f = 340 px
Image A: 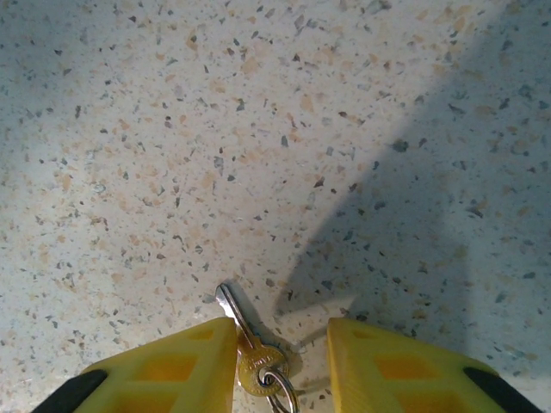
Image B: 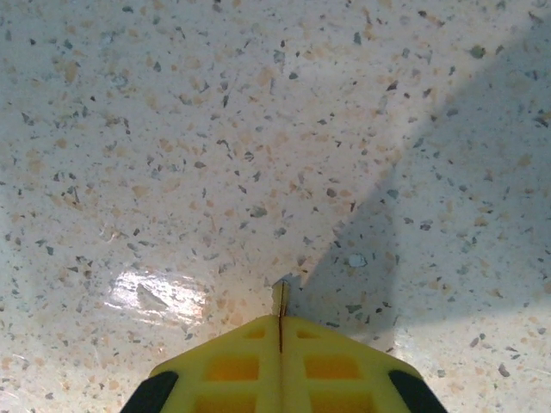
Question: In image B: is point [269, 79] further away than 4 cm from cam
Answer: yes

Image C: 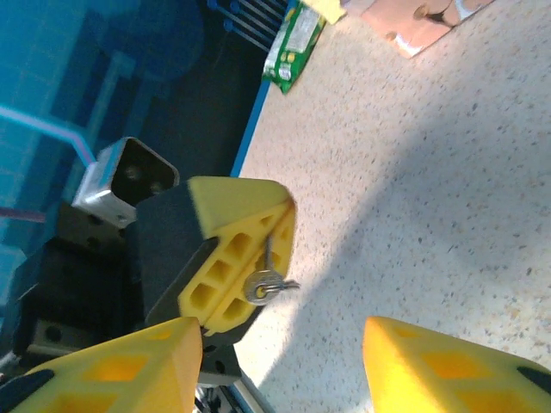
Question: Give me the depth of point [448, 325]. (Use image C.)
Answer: ~21.3 cm

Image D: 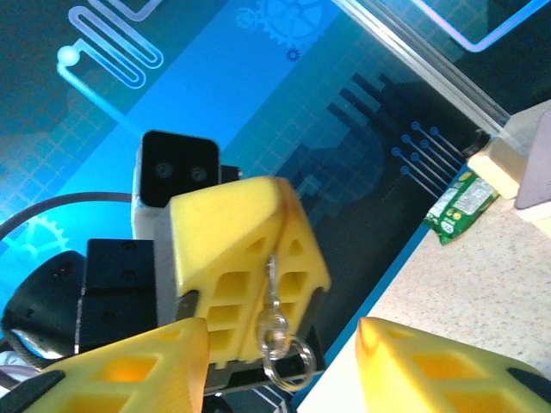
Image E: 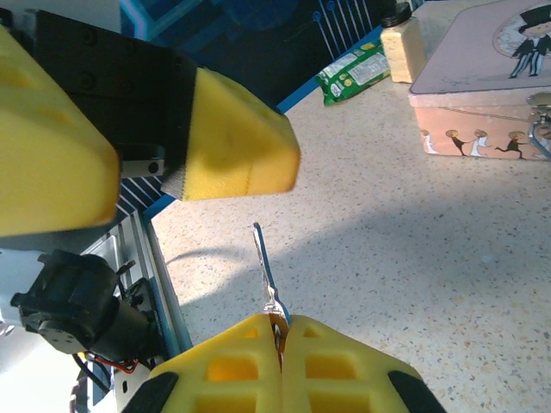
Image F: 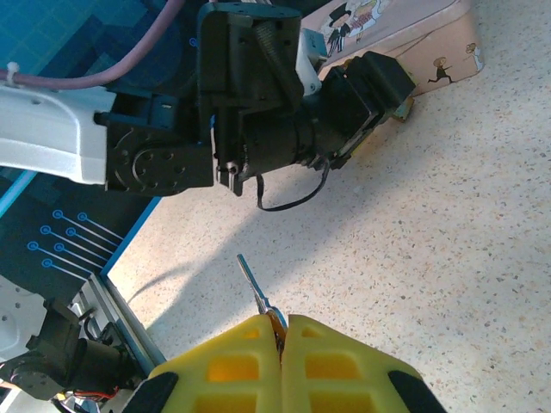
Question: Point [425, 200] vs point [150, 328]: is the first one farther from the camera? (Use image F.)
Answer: no

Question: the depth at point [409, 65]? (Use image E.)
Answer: ~49.7 cm

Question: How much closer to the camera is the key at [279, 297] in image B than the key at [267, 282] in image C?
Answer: 4.3 cm

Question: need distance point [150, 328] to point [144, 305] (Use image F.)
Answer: ~5.4 cm

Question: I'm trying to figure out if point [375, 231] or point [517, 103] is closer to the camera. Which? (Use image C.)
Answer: point [517, 103]

